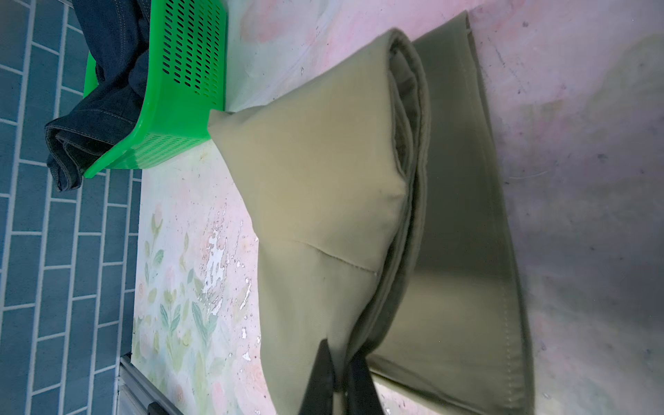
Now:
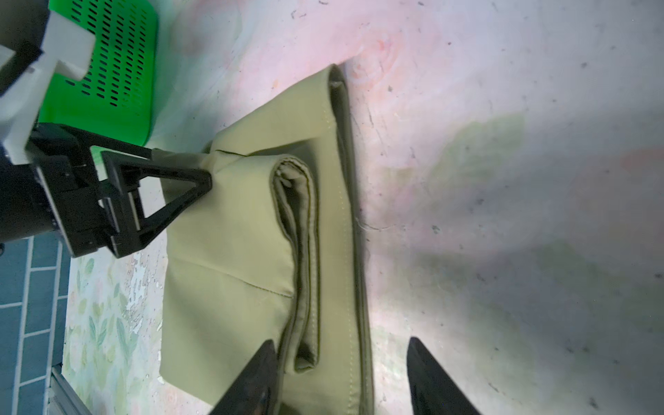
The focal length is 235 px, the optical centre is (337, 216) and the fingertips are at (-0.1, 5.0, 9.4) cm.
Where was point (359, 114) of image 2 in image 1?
[484, 58]
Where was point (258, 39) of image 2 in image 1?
[348, 9]
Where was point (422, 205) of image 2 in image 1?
[581, 136]
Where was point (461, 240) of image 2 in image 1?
[642, 164]
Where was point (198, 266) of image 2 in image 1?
[283, 239]
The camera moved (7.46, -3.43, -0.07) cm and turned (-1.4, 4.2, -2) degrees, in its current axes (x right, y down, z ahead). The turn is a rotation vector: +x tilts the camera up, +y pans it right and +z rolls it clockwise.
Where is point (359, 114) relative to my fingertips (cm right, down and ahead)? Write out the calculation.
In image 1: (484, 58)
Lens distortion: small
With the camera's turn undone = (484, 58) rotated by (1.4, -4.2, 2) degrees = (468, 61)
Disparity in x = 468 − 359 = 109 px
Pixels from centre = 468 − 337 = 131 px
Depth = (focal length × move right − pixels from centre × move ahead) ÷ disparity = (235 × 7.46 − 131 × (-0.07)) ÷ 109 = (1753.1 − (-9.17)) ÷ 109 = 1762.27 ÷ 109 = 16.2 cm
Right of the camera ≈ 1.5 cm
Down from the camera ≈ -6.5 cm
From the fingertips = (right, down, depth) − fingertips = (1.5, -6.5, 16.2) − (-0.1, 5.0, 9.4) = (1.6, -11.5, 6.8) cm
If I closed now, would that point be between the fingertips? no
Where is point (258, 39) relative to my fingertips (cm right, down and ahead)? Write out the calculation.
In image 1: (348, 9)
Lens distortion: small
With the camera's turn undone = (348, 9) rotated by (1.4, -4.2, 2) degrees = (338, -1)
Disparity in x = 338 − 258 = 80 px
Pixels from centre = 338 − 337 = 1 px
Depth = (focal length × move right − pixels from centre × move ahead) ÷ disparity = (235 × 7.46 − 1 × (-0.07)) ÷ 80 = (1753.1 − (-0.07)) ÷ 80 = 1753.17 ÷ 80 = 21.9 cm
Right of the camera ≈ -7.4 cm
Down from the camera ≈ -15.4 cm
From the fingertips = (right, down, depth) − fingertips = (-7.4, -15.4, 21.9) − (-0.1, 5.0, 9.4) = (-7.3, -20.4, 12.5) cm
If I closed now, would that point be between the fingertips? no
